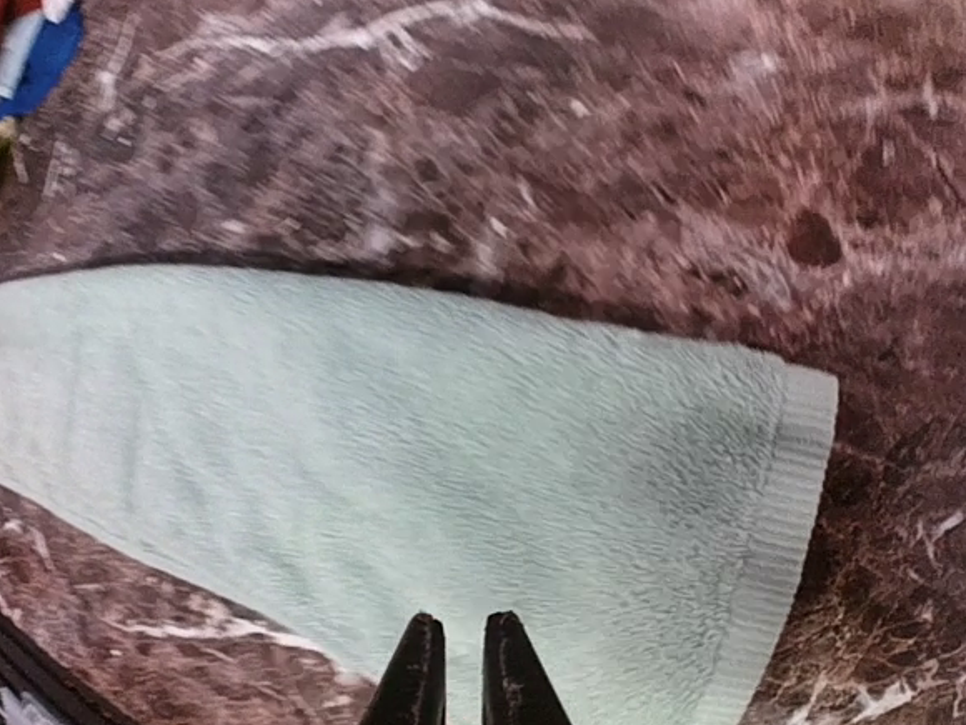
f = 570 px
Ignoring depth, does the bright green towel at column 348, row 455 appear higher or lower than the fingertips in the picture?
Higher.

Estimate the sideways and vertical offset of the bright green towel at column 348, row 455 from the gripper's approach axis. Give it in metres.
Left: 0.037 metres, down: 0.021 metres.

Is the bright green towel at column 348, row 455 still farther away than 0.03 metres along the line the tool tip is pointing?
Yes.

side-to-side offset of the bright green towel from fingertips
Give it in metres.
Left: 0.037 metres.

